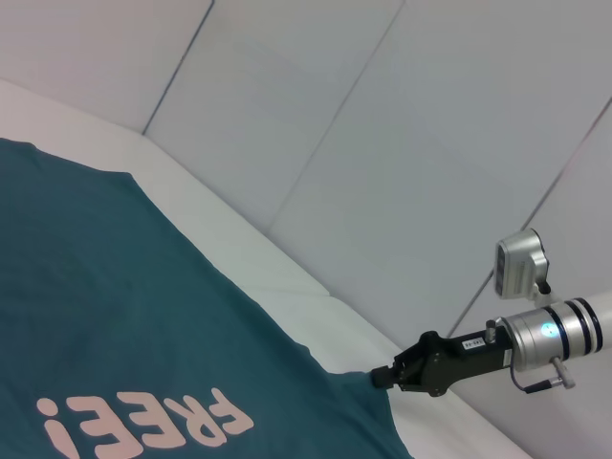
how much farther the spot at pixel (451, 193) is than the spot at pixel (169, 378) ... 46.3 cm.
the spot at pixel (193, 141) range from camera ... 119.0 cm.
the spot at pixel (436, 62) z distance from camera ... 94.9 cm.
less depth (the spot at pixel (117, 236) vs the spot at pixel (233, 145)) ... The spot at pixel (117, 236).
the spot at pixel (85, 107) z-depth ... 111.4 cm.
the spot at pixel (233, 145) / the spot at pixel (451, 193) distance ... 44.5 cm.
